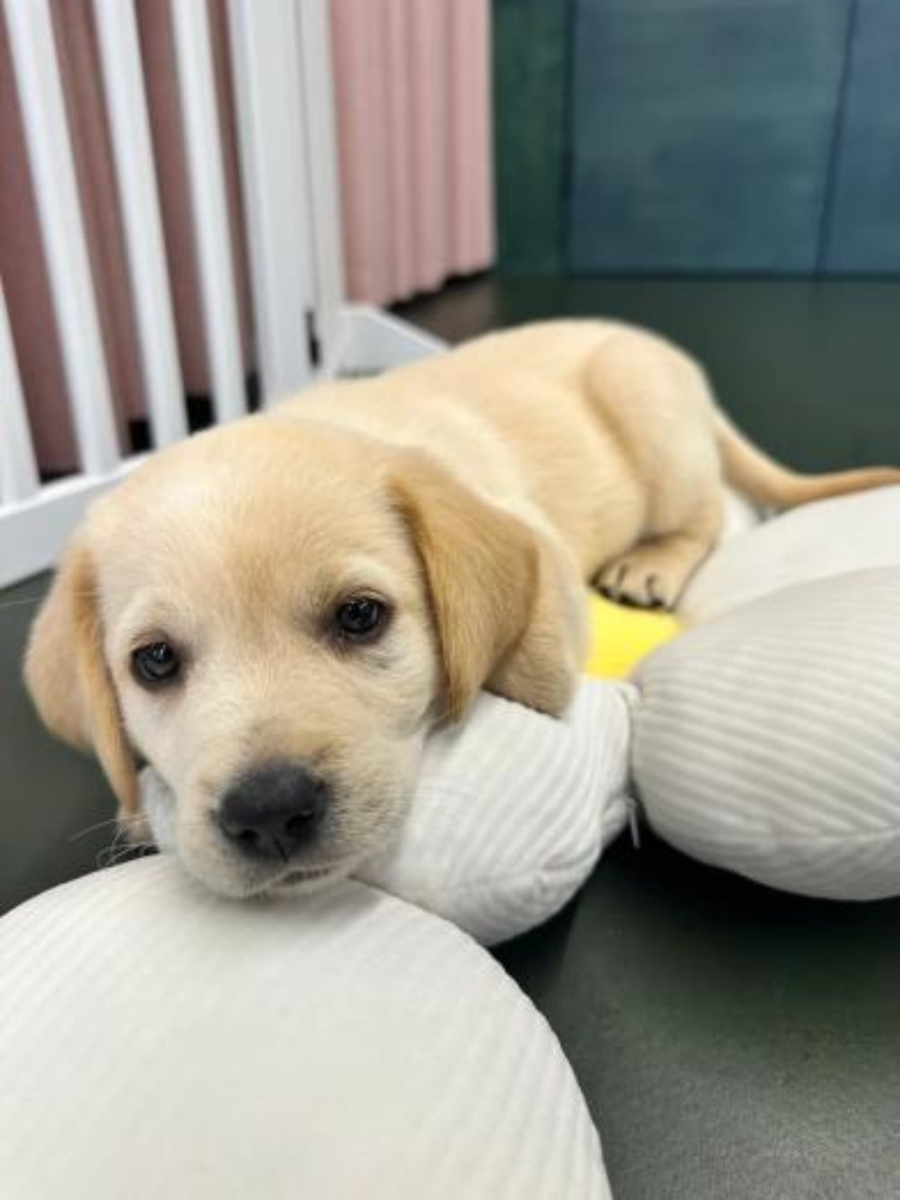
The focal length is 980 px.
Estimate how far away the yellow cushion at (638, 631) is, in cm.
39.0
